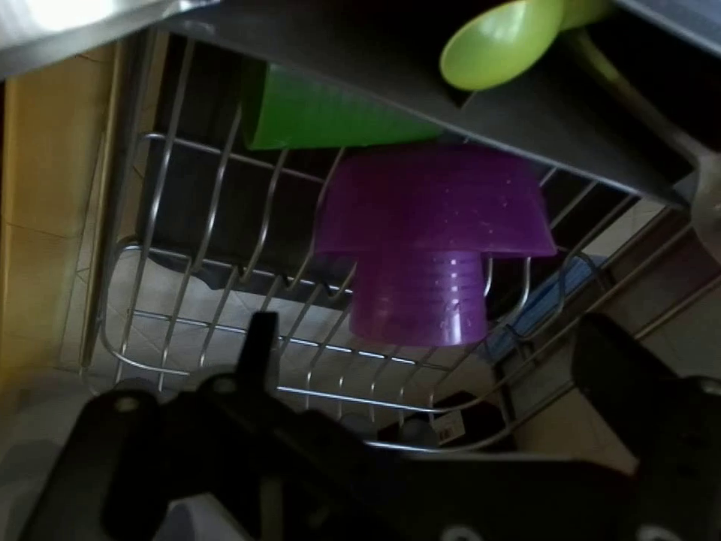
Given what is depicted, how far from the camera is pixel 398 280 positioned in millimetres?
276

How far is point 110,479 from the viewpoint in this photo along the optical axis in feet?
0.28

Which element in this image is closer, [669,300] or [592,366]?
[592,366]

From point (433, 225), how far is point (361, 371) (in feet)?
0.91

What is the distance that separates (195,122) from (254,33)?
0.14 meters

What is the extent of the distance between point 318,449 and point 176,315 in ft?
1.13

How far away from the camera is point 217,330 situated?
429 mm

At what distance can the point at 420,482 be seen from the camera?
8.0 cm

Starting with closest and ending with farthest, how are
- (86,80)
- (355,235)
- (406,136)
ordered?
(406,136) → (355,235) → (86,80)

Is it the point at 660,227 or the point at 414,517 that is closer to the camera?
the point at 414,517

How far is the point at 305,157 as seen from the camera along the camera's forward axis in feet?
1.02

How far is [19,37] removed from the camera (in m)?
0.11

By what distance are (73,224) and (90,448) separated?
0.35 m

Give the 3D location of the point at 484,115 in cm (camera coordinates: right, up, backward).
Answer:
(4.1, 5.2, -19.0)

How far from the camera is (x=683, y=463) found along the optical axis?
8.9 cm

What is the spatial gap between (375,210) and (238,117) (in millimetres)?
95

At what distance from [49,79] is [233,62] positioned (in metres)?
0.12

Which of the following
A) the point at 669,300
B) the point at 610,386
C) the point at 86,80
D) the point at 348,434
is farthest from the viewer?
the point at 669,300

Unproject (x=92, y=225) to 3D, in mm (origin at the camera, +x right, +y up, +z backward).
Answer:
(-201, 34, -399)

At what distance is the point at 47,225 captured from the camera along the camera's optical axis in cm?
39.0

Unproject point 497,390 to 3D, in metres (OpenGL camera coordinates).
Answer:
(0.117, -0.103, -0.484)

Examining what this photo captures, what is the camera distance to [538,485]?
0.299 feet

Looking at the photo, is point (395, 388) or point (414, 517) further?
point (395, 388)
